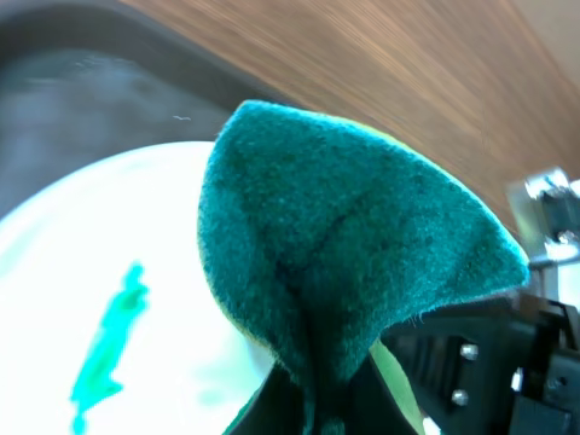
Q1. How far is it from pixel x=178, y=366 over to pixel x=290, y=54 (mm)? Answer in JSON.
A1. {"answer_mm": 163}

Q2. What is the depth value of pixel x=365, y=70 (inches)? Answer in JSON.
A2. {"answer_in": 10}

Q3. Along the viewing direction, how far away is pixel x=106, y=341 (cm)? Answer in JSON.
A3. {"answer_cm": 15}

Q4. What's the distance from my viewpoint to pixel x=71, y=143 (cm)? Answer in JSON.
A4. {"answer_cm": 15}

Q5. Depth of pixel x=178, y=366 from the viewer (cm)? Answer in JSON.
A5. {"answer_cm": 16}

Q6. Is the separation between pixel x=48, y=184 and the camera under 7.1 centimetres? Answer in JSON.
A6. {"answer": false}

